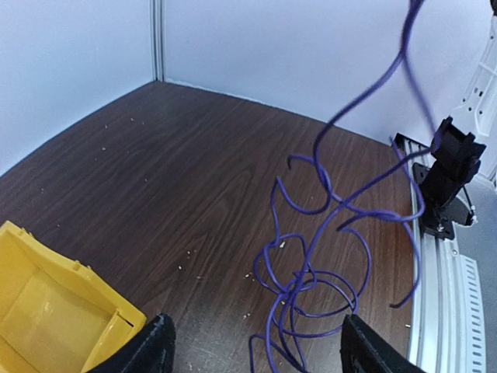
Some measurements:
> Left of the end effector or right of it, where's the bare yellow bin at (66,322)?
Hmm, left.
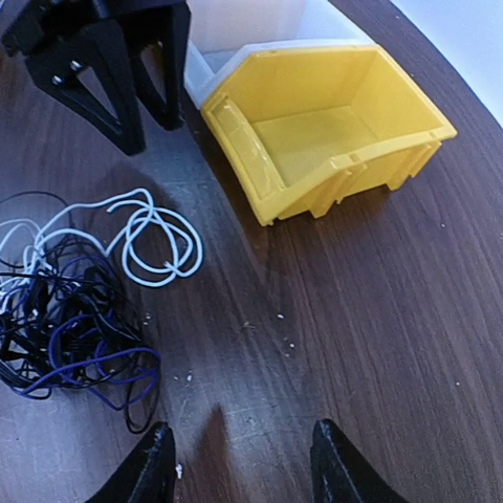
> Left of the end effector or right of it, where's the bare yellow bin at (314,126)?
Hmm, right.
